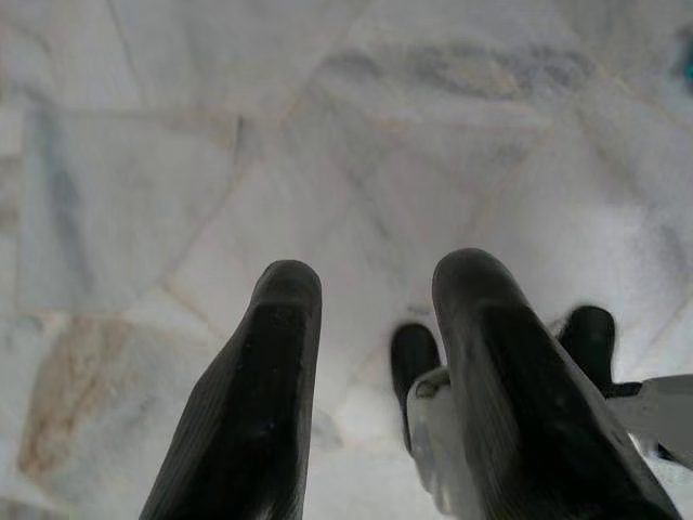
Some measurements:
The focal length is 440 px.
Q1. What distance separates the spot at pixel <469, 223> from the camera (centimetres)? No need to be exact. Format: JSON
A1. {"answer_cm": 63}

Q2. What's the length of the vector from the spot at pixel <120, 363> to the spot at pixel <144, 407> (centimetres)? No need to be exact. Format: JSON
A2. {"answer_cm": 8}

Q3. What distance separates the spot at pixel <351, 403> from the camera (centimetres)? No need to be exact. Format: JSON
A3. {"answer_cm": 64}

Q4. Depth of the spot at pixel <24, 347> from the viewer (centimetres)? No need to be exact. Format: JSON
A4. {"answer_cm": 67}

